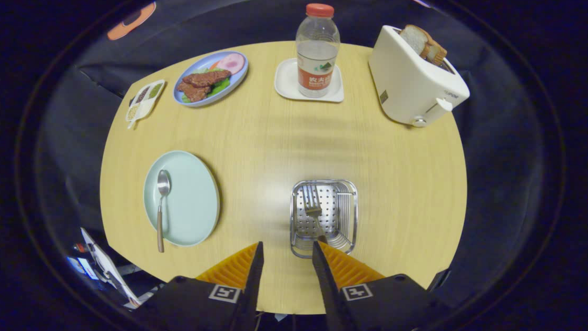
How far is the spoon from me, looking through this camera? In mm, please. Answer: It's 247 mm away.
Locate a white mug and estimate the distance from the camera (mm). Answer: I can't spot any white mug.
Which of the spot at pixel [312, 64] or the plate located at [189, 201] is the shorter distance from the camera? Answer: The spot at pixel [312, 64] is nearer.
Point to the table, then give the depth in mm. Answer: [273, 147], 304 mm
